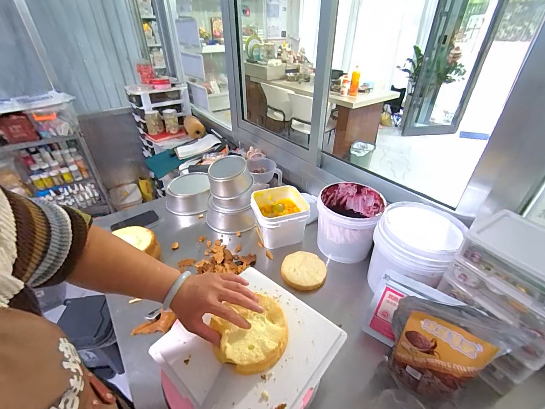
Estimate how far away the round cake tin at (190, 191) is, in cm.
109.1
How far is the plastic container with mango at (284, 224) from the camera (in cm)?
91.4
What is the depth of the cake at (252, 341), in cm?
48.1
